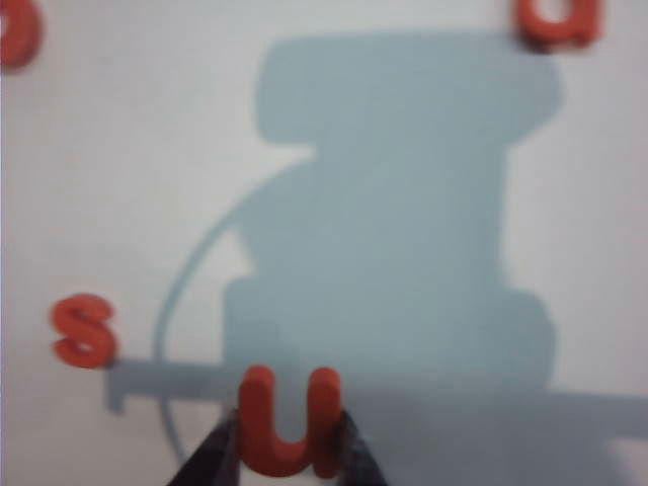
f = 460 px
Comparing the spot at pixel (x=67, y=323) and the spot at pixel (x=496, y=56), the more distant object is the spot at pixel (x=67, y=323).
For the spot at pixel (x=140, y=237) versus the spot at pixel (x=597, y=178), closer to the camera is the spot at pixel (x=597, y=178).
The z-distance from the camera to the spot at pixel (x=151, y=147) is 0.14 m.
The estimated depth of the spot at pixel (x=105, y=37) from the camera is 0.14 m.
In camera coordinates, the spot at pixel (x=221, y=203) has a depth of 0.14 m.
